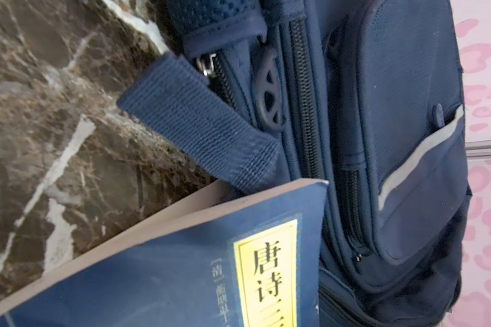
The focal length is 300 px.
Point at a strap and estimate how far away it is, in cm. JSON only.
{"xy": [169, 99], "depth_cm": 10.5}
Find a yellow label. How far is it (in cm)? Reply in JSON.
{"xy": [266, 253], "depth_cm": 13.1}
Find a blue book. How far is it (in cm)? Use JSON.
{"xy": [188, 310], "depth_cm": 11.9}
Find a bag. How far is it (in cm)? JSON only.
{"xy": [321, 87], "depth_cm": 14.4}
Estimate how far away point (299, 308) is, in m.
0.152
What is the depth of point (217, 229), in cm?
11.6
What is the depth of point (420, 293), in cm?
22.1
